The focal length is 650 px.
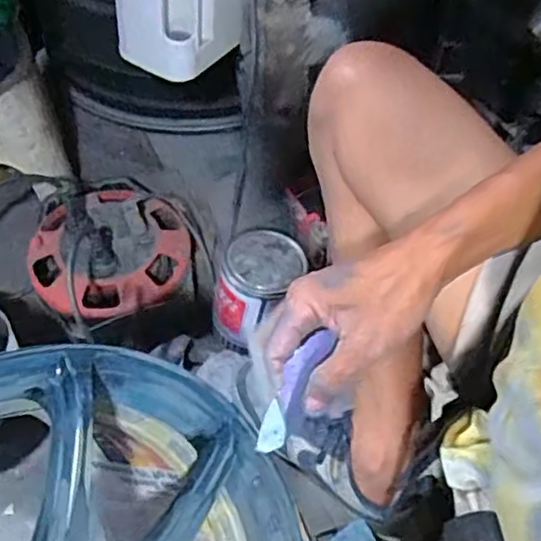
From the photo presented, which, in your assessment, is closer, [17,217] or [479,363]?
[479,363]

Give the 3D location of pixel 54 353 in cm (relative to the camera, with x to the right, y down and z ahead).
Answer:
(-11.9, 4.6, 35.4)

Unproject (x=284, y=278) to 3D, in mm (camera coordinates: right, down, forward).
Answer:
(16, 10, 755)

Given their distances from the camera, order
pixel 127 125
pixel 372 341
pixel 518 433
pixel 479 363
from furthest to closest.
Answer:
pixel 127 125 > pixel 479 363 > pixel 372 341 > pixel 518 433

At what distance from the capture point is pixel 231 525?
1.655 feet

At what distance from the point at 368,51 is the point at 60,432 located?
40.5cm

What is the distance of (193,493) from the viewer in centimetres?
42.9

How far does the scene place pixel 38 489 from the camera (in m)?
0.715

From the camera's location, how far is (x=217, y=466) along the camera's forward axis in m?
0.437

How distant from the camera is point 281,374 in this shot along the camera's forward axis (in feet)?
1.415

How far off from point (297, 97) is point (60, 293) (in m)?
0.366

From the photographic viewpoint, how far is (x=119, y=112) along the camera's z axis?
104.4cm

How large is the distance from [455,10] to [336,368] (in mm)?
1031

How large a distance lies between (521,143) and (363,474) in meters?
0.403

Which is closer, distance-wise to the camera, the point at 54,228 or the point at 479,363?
the point at 479,363

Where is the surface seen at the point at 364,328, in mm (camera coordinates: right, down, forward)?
(58, 36, 402)

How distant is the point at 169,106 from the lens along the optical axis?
41.03 inches

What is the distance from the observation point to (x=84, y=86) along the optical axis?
1.053m

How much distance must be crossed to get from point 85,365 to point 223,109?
76.1 cm

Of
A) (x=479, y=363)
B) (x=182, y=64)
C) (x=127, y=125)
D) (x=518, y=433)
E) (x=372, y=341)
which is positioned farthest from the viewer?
(x=127, y=125)

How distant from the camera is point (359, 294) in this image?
1.338ft

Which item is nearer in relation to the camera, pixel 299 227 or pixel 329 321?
pixel 329 321

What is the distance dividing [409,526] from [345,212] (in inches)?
13.30
